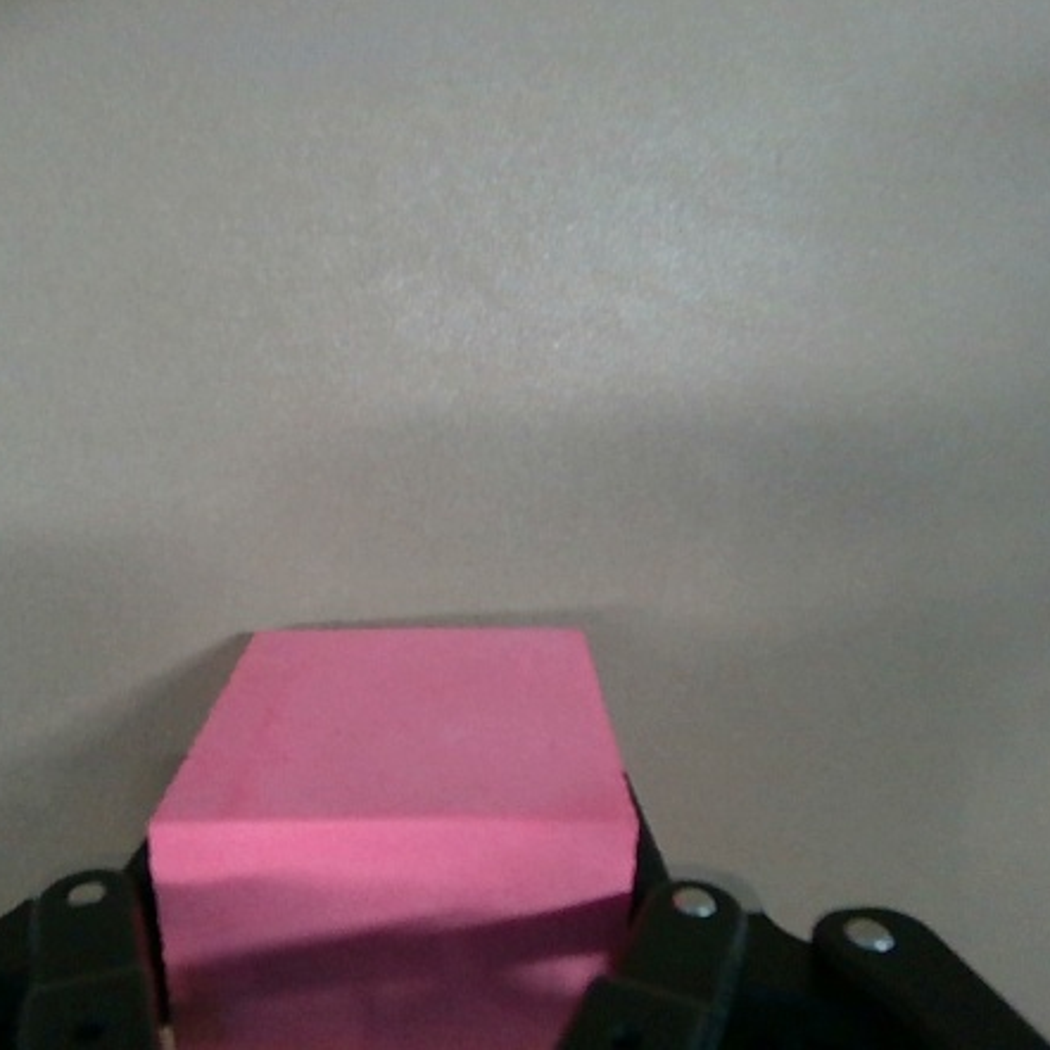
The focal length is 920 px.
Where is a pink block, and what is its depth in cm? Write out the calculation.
Pixel: (393, 837)
Edges: (150, 839), (635, 839)
Size in the image = 635 − 150 = 485 px
True size ≈ 5.9 cm
Distance from the camera = focal length × true size ÷ size in the image = 920 × 5.9 ÷ 485 = 11.2 cm
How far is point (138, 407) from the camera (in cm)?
16.7
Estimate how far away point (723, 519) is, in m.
0.20
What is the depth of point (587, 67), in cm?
18.6
